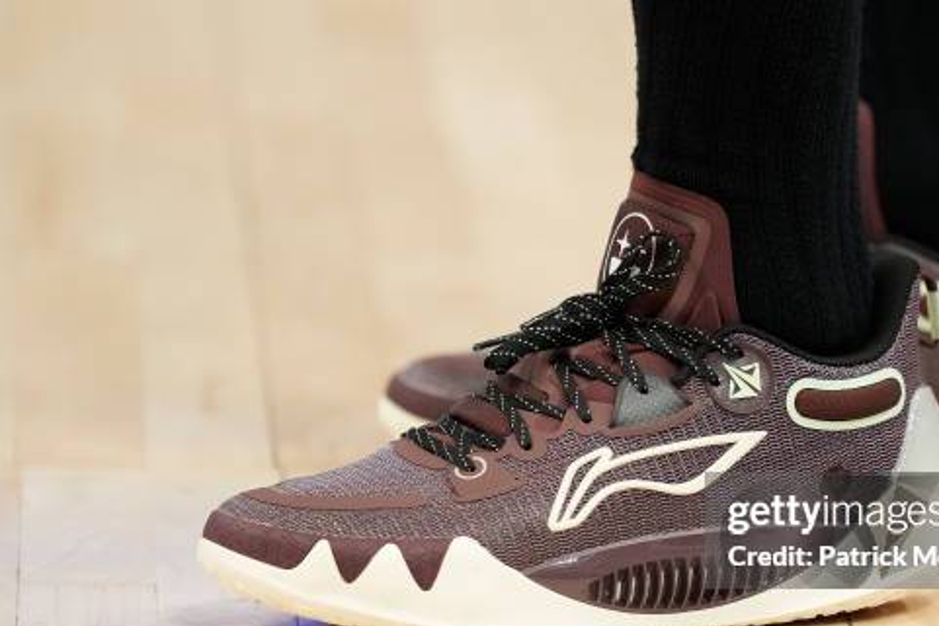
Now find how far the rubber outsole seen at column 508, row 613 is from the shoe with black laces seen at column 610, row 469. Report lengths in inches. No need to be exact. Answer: around 3 in
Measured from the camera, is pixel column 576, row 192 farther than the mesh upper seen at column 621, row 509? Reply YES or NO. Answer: YES
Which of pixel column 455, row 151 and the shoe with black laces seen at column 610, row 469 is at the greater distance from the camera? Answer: pixel column 455, row 151
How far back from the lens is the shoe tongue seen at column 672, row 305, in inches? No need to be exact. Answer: around 63 in
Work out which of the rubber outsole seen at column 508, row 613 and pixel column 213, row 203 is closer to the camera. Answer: the rubber outsole seen at column 508, row 613
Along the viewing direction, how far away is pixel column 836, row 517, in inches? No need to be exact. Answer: around 64 in
